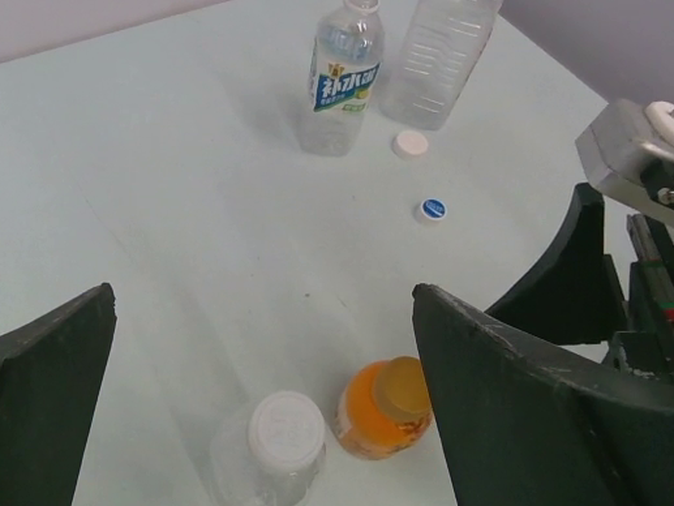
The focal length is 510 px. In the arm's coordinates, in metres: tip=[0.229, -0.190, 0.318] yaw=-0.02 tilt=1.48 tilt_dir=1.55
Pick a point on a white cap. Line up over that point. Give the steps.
White cap: pixel (286, 431)
Spot straight below the gripper: (235, 473)
Error right in the picture ≈ 0.020 m
Error up in the picture ≈ -0.009 m (measured parallel to the ground, though from here the point appears above the landing spot)
Picture right, in the arm's axes = (cos(yaw), sin(yaw)) = (cos(-0.02), sin(-0.02)) = (1.000, -0.020)
Picture up, in the arm's axes = (-sin(yaw), cos(yaw)) = (0.020, 1.000)
Move = error right × picture right + error up × picture up = 0.020 × (1.000, -0.020) + (-0.009) × (0.020, 1.000) = (0.020, -0.009) m
Goal = tip + move = (0.229, -0.190) + (0.020, -0.009) = (0.249, -0.199) m
Length of the move = √(0.020² + (-0.009)²) = 0.022 m
Lined up to begin with (within 0.02 m)? 0.022 ≥ 0.02, so no
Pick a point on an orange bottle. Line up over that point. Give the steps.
Orange bottle: pixel (385, 412)
Spot straight below the gripper: (235, 473)
Error right in the picture ≈ 0.099 m
Error up in the picture ≈ 0.024 m
Picture right, in the arm's axes = (cos(yaw), sin(yaw)) = (cos(-0.02), sin(-0.02)) = (1.000, -0.020)
Picture up, in the arm's axes = (-sin(yaw), cos(yaw)) = (0.020, 1.000)
Move = error right × picture right + error up × picture up = 0.099 × (1.000, -0.020) + 0.024 × (0.020, 1.000) = (0.099, 0.022) m
Goal = tip + move = (0.229, -0.190) + (0.099, 0.022) = (0.328, -0.168) m
Length of the move = √(0.099² + 0.022²) = 0.101 m
Lined up to begin with (within 0.02 m)? 0.101 ≥ 0.02, so no
